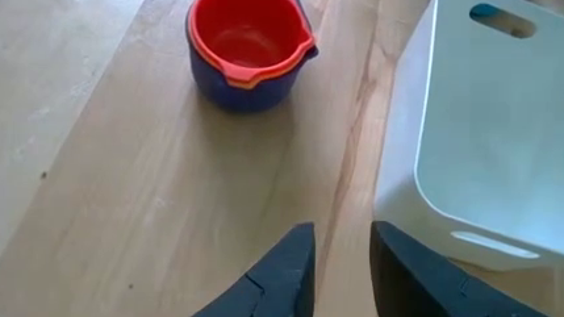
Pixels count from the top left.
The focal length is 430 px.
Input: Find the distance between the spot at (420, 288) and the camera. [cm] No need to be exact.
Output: ~7 centimetres.
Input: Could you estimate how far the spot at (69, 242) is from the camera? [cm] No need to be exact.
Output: ~27 centimetres.
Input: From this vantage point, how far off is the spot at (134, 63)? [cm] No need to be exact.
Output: ~33 centimetres.
